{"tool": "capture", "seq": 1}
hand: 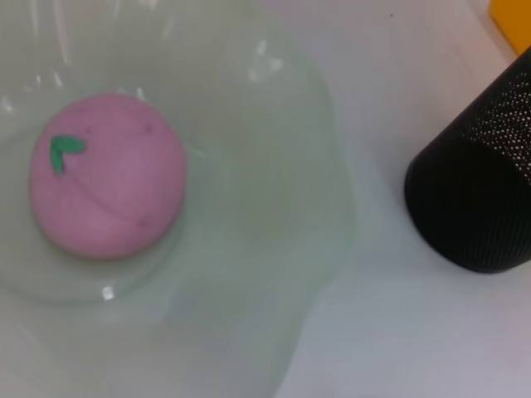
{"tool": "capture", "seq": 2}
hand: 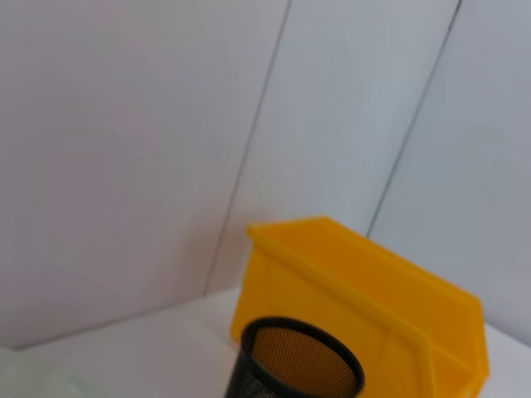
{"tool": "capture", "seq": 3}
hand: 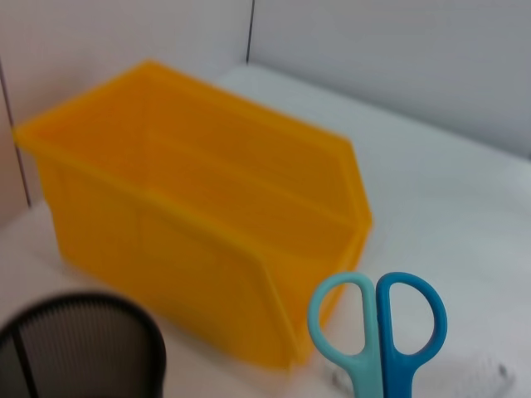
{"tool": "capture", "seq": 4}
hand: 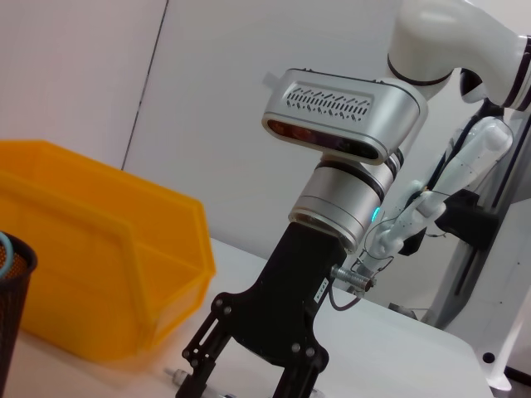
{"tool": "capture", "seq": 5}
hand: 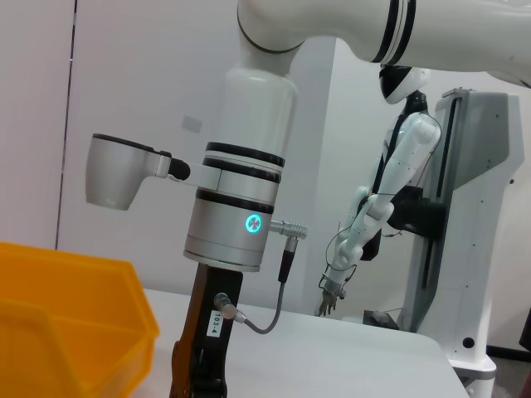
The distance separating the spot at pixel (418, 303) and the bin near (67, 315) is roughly 1735 mm.
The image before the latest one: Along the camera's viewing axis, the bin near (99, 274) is 365 mm out.
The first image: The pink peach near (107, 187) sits 192 mm from the camera.
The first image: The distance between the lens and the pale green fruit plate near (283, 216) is 252 mm.
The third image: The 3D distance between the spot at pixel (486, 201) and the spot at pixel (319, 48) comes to 300 mm.
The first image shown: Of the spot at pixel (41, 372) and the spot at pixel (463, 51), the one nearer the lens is the spot at pixel (41, 372).
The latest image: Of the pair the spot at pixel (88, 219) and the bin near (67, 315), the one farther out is the spot at pixel (88, 219).
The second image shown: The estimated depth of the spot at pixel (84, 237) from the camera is 398 mm.
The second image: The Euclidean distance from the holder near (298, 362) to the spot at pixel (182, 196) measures 184 mm.
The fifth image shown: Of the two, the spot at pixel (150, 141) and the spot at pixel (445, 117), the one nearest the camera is the spot at pixel (150, 141).
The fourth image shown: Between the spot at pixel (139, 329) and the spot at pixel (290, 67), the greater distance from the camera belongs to the spot at pixel (290, 67).
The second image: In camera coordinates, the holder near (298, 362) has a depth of 370 mm.
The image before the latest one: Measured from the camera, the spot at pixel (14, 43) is 518 mm away.
